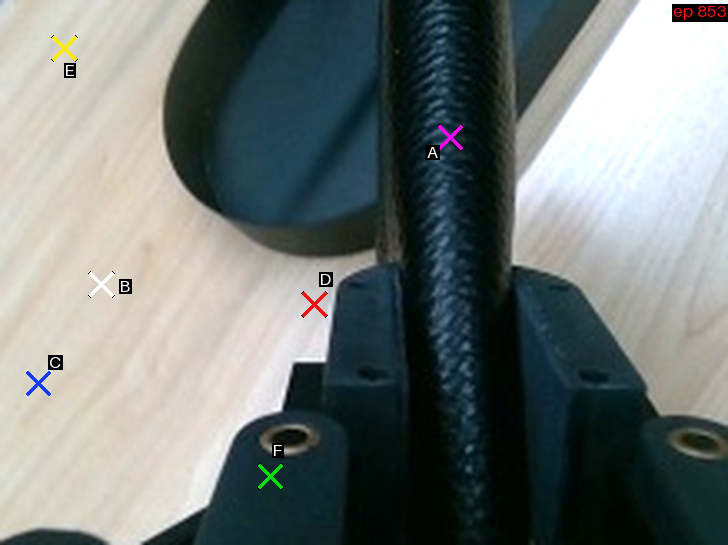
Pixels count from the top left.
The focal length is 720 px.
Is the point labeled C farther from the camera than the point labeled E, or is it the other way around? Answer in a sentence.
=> The point labeled E, it's more distant.
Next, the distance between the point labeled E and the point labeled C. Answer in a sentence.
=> The distance is about 20.0 cm.
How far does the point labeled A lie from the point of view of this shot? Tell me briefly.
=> Looks like 12.0 cm.
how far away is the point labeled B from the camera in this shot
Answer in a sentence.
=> The camera is 33.6 cm from the point labeled B.
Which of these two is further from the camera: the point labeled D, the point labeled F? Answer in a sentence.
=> The point labeled D, it's more distant.
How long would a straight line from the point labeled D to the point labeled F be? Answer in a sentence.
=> They're about 21.7 cm apart.
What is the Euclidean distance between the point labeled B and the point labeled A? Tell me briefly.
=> Looks like 25.6 cm.
